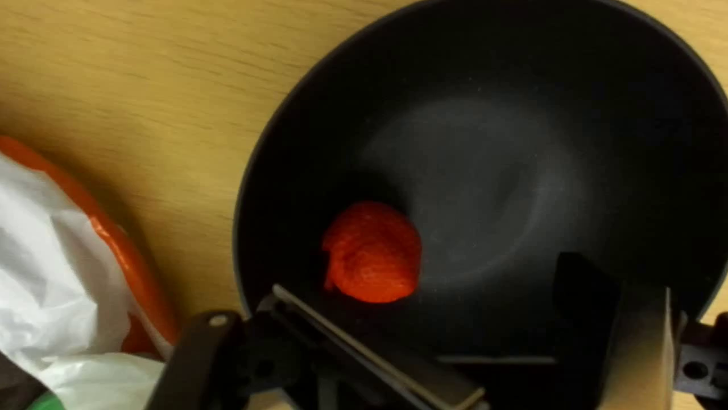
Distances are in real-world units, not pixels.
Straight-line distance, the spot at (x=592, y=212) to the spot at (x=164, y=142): 19.5 cm.
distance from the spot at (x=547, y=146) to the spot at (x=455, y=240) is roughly 6.0 cm
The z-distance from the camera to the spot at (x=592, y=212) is 18.6 cm.
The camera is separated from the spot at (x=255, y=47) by 17.3 cm.
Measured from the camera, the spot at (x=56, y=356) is 16.8 cm away.
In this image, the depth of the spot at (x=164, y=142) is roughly 18.9 cm.
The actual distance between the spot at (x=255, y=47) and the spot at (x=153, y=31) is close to 4.1 cm.
